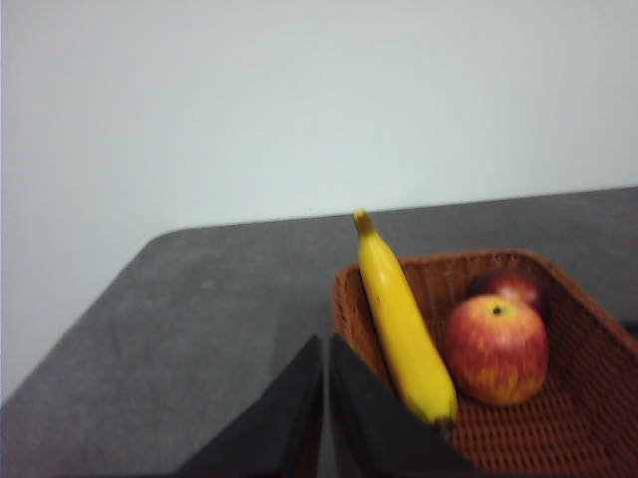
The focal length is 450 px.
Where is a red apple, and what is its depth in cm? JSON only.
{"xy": [494, 347], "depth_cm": 29.7}
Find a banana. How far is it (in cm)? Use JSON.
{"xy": [403, 320], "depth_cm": 34.9}
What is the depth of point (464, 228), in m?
0.65
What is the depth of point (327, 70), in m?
0.65
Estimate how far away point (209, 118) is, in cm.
67.3
